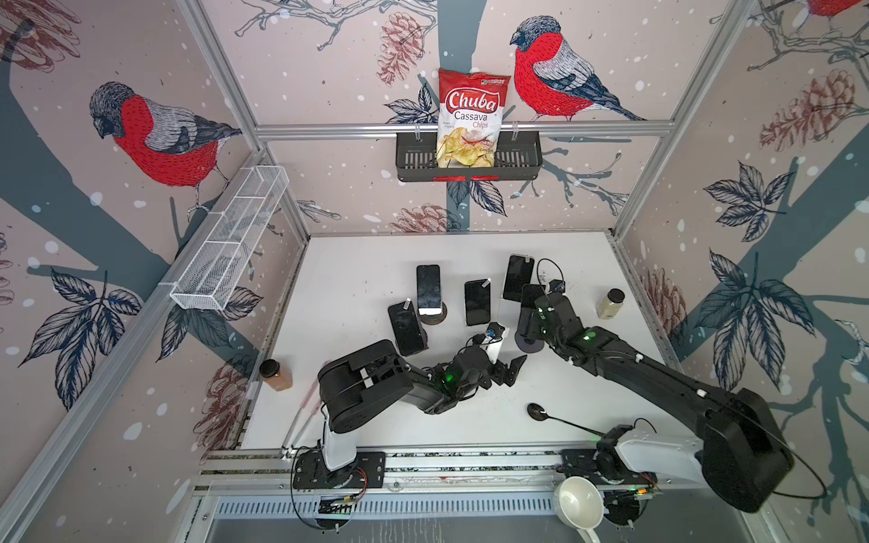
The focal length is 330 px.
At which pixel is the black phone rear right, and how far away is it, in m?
(515, 281), 0.976 m
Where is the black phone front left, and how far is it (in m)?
(407, 331), 0.901 m
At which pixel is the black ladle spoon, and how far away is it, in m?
(536, 412), 0.810 m
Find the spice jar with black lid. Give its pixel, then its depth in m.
(611, 303), 0.937 m
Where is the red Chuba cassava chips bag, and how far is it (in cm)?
(470, 105), 84.4 cm
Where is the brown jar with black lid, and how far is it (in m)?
(269, 369), 0.803 m
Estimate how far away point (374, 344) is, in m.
0.531
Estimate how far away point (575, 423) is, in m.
0.807
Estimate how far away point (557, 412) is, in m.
0.815
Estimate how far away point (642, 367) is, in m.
0.526
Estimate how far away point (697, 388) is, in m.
0.467
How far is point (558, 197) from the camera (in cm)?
117.4
